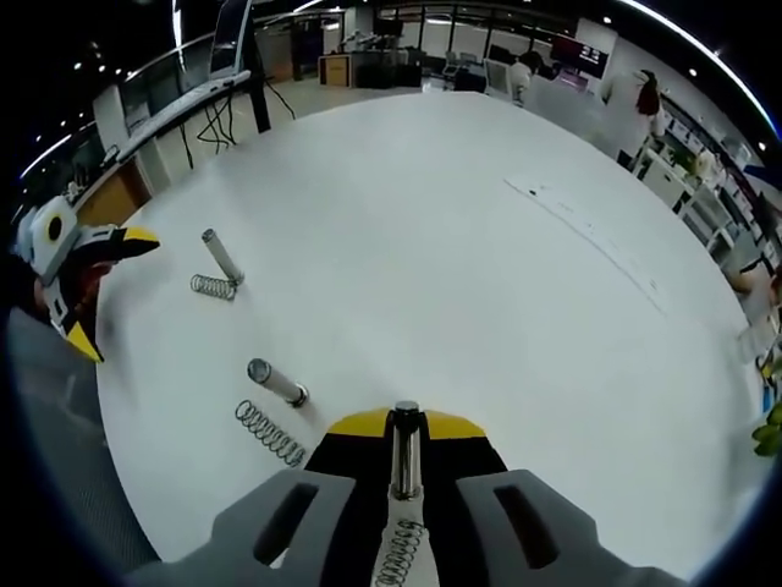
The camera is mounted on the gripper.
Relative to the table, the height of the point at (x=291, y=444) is 0.0 centimetres.
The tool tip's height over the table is 2.5 centimetres.
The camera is 16.4 centimetres above the table.
